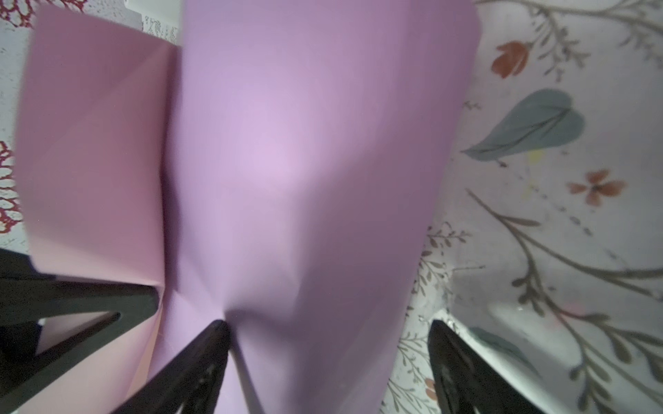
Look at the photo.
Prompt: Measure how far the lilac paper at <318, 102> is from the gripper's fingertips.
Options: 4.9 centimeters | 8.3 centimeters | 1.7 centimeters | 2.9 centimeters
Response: 8.3 centimeters

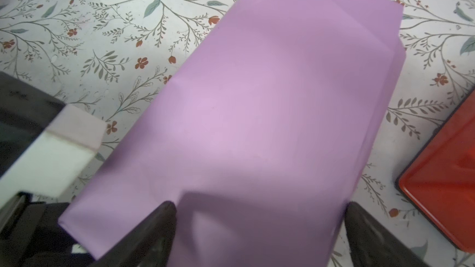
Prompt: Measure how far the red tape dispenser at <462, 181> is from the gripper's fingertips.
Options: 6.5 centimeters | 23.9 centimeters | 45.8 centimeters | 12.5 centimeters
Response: 12.5 centimeters

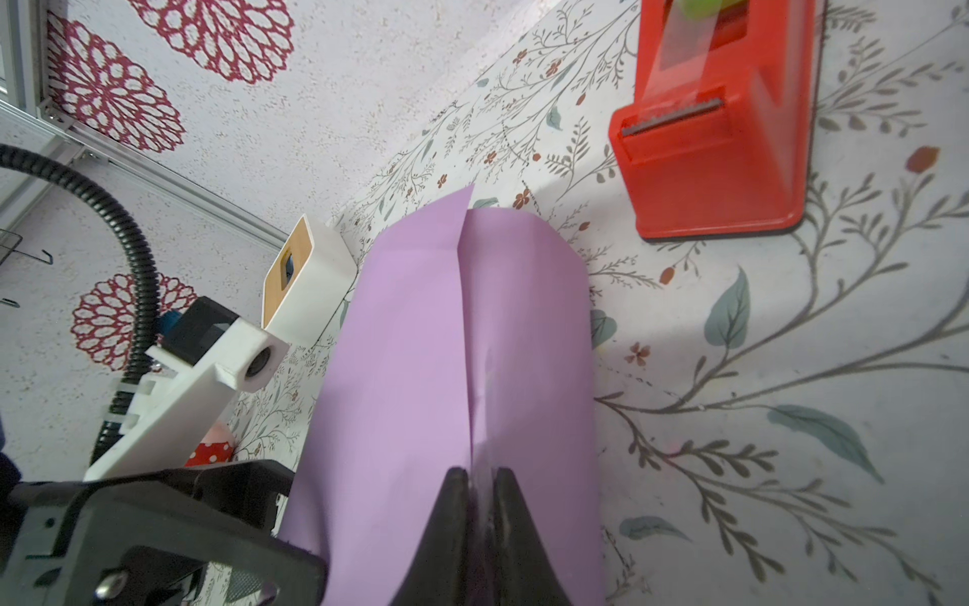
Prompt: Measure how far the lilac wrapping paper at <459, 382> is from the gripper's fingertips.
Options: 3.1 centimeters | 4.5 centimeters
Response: 3.1 centimeters

